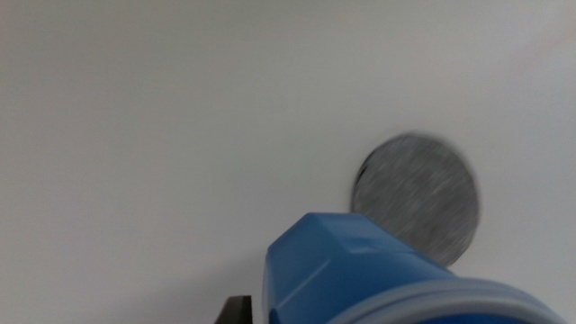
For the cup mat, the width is 4 inches.
